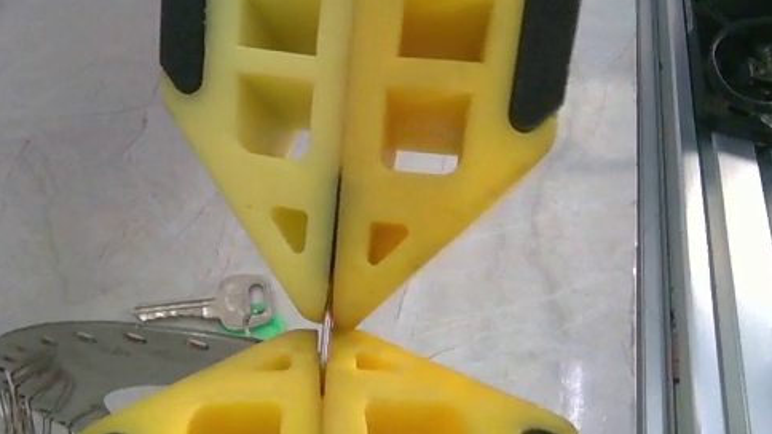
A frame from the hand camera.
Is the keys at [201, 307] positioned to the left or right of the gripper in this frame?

left

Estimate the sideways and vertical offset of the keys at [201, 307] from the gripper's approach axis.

left 0.046 m / down 0.098 m

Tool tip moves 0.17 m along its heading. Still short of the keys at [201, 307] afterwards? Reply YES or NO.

NO

